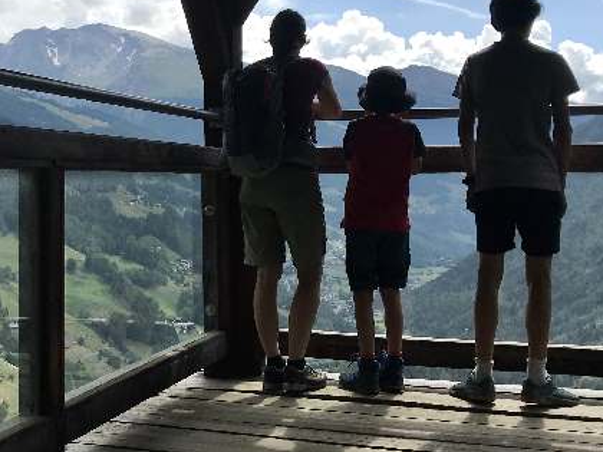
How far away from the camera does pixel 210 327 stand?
3.82 m

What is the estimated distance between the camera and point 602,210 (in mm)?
6932

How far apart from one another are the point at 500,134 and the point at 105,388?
1.75 meters

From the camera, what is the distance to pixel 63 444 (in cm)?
235

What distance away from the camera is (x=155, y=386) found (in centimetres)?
309

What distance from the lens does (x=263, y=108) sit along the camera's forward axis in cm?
312

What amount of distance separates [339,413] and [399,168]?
1.01 metres

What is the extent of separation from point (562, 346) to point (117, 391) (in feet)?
6.66

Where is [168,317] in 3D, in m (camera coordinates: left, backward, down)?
(0.55, -3.34, 0.38)

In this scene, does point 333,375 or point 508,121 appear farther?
point 333,375

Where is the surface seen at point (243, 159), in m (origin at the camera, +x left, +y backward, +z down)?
(0.23, -3.17, -0.26)

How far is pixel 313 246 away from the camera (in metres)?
3.28

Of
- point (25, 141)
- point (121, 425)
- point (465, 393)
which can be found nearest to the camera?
point (25, 141)

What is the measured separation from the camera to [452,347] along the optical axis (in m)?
3.86

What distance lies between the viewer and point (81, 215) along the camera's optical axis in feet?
8.31

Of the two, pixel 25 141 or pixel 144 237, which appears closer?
pixel 25 141

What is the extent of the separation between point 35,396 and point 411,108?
6.80ft

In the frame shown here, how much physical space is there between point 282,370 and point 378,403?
42cm

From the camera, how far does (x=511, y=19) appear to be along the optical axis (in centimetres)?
322

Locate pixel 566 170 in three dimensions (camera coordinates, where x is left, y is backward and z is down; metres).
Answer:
(-1.02, -3.34, -0.22)

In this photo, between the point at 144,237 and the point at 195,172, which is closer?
the point at 144,237

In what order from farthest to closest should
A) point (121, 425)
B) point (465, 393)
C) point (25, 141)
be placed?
point (465, 393)
point (121, 425)
point (25, 141)

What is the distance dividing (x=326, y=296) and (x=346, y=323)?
1.34ft
